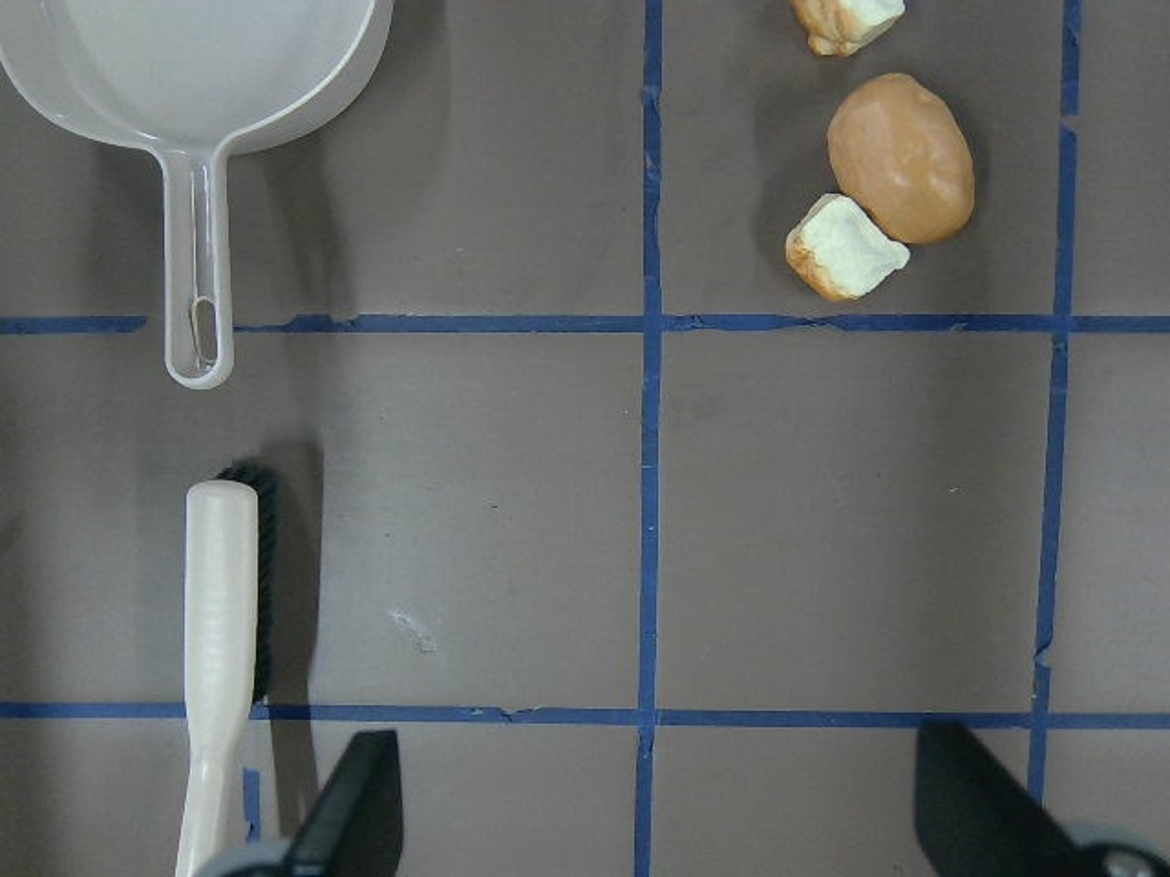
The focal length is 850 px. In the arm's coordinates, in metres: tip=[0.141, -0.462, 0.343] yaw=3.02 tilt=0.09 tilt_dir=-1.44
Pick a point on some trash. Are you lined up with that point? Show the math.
Trash: pixel (900, 159)
Going straight down, the gripper lands at: (626, 523)
Gap right in the image ≈ 0.146 m
Gap up in the image ≈ 0.192 m
Image right, in the arm's axes = (cos(yaw), sin(yaw)) = (cos(3.02), sin(3.02)) = (-0.993, 0.121)
Image up, in the arm's axes = (-sin(yaw), cos(yaw)) = (-0.121, -0.993)
Move = gap right * image right + gap up * image up = 0.146 * (-0.993, 0.121) + 0.192 * (-0.121, -0.993) = (-0.168, -0.173) m
Goal = tip + move = (0.141, -0.462) + (-0.168, -0.173) = (-0.027, -0.635) m
Distance to move = sqrt((-0.168)^2 + (-0.173)^2) = 0.241 m
Lined up (within 0.02 m)? 0.241 >= 0.02, so no
